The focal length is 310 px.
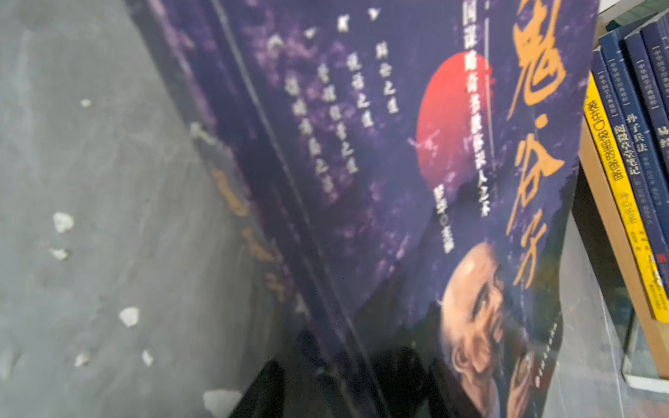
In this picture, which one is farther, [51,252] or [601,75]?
[601,75]

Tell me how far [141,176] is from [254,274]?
4.3cm

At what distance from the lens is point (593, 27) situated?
0.12 m

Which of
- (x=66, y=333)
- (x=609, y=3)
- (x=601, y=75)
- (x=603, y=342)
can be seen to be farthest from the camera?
(x=603, y=342)

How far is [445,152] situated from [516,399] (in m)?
0.12

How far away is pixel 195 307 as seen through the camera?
95mm

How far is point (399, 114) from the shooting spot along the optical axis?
0.08 metres

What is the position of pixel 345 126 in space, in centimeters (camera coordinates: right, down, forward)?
(0.3, -1.6, 6.6)

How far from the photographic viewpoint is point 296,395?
107 mm

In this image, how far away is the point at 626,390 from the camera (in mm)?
270

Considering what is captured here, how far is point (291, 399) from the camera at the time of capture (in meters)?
0.11

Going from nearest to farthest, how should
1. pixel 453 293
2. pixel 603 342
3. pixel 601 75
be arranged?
pixel 453 293 → pixel 601 75 → pixel 603 342

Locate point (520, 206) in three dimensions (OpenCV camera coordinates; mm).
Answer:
(76, -1, 125)

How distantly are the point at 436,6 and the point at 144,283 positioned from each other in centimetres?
10.2

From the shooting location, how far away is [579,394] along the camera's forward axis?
0.721ft

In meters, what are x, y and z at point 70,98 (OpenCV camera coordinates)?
(-0.070, -0.028, 0.086)

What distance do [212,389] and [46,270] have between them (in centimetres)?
5.1

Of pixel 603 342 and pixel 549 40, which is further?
pixel 603 342

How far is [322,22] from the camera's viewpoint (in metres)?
0.06

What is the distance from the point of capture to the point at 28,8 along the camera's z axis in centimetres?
8.4

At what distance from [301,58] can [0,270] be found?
3.15 inches

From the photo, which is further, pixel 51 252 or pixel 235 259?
pixel 235 259

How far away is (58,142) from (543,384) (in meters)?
0.23
